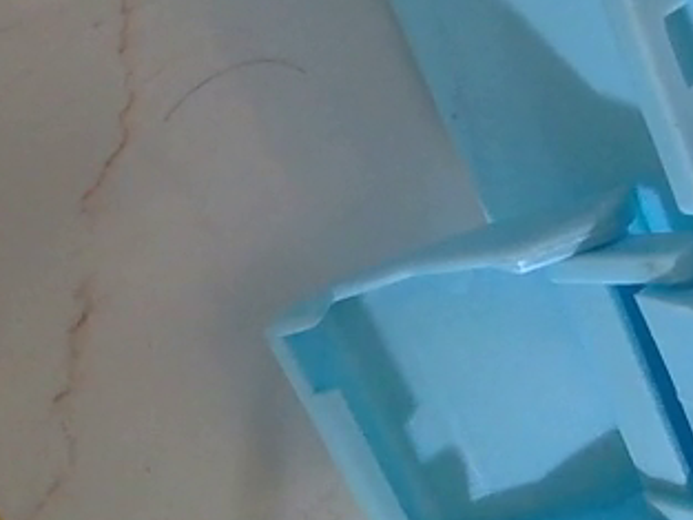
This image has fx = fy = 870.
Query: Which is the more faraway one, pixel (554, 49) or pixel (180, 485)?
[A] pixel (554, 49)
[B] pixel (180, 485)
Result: B
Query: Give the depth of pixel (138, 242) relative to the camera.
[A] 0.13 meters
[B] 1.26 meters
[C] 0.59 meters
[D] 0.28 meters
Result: A
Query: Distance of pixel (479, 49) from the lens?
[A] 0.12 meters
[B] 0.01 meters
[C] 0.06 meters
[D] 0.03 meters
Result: A
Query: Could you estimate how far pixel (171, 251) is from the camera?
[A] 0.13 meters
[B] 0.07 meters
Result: A
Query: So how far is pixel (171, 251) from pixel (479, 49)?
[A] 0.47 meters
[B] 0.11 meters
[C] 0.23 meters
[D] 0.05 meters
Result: D
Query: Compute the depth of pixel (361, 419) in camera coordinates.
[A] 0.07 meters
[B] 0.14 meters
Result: B
